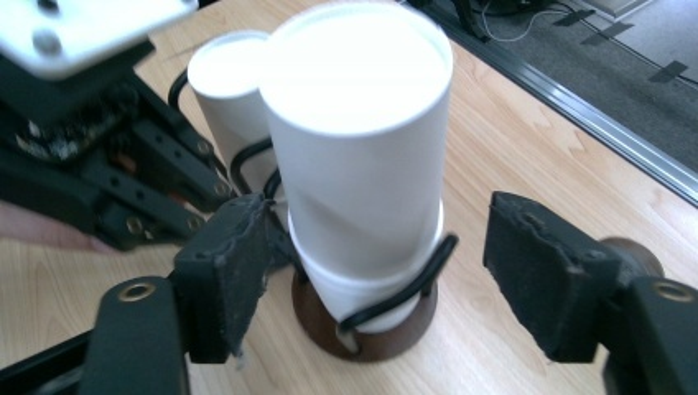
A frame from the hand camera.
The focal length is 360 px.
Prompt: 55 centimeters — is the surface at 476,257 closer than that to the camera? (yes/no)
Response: yes

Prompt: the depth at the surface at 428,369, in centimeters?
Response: roughly 24 centimeters

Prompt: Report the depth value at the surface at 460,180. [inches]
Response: roughly 13 inches

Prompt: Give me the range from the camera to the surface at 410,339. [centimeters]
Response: roughly 24 centimeters

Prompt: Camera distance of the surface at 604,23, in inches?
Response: roughly 57 inches

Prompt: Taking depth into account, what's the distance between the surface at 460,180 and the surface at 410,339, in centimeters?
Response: roughly 15 centimeters

